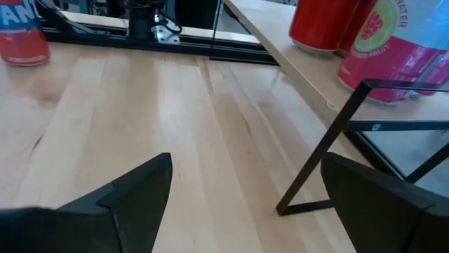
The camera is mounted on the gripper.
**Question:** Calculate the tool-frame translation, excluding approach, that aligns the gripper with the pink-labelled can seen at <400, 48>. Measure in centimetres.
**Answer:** Right 12.5 centimetres, up 5.0 centimetres

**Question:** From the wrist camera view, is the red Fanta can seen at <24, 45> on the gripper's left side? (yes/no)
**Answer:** Yes

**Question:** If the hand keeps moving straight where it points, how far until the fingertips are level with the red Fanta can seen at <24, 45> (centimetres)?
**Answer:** 27.6 centimetres

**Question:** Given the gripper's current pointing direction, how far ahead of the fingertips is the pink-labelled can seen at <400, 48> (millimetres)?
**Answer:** 90 millimetres

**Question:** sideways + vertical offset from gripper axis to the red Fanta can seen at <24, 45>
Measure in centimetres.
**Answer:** Left 32.1 centimetres, up 4.9 centimetres

